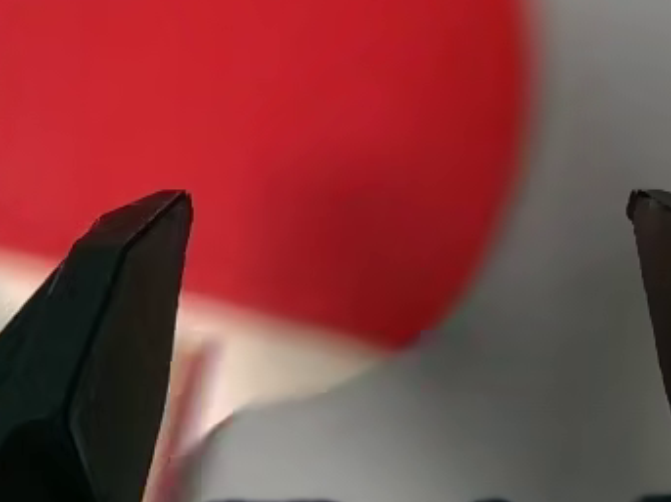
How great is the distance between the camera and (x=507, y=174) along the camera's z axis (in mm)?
179

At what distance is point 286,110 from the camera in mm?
184

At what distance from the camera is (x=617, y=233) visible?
17.9cm

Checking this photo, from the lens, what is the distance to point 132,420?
0.095 m

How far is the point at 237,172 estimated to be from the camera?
7.22 inches

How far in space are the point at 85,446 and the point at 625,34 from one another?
159mm

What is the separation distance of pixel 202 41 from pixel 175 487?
0.347ft

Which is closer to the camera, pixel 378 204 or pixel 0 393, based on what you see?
pixel 0 393

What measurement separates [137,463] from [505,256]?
0.108 m

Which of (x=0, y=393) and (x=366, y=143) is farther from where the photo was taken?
(x=366, y=143)

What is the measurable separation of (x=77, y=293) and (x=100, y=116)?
0.362 ft

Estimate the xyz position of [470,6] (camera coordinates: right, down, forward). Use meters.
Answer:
(0.033, -0.059, 0.181)

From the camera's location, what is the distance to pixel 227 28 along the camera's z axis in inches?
7.37

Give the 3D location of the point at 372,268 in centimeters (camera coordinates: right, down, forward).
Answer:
(0.9, 0.4, 18.0)

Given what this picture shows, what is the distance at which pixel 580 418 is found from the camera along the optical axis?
0.175m

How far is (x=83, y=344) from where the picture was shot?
82 mm

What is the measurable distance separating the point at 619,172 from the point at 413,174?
4.9cm

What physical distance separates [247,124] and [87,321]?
107 millimetres

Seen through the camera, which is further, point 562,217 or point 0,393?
point 562,217

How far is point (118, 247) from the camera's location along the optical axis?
9.7 centimetres

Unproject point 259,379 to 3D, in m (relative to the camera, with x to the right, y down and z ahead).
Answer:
(-0.017, 0.029, 0.182)
